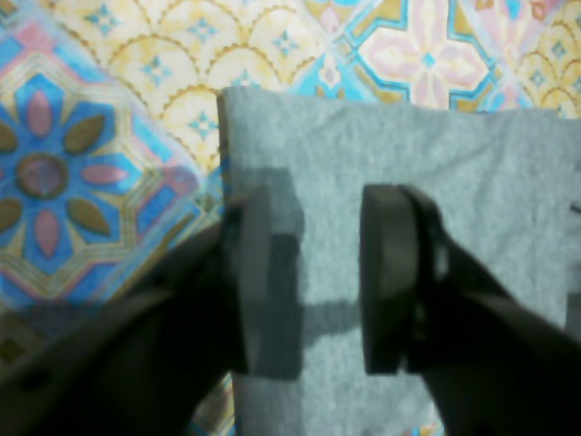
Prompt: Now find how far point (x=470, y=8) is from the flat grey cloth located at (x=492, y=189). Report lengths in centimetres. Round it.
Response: 11 centimeters

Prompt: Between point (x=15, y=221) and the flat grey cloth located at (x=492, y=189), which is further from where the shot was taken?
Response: the flat grey cloth located at (x=492, y=189)

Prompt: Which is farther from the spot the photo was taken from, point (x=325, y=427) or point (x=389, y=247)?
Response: point (x=325, y=427)

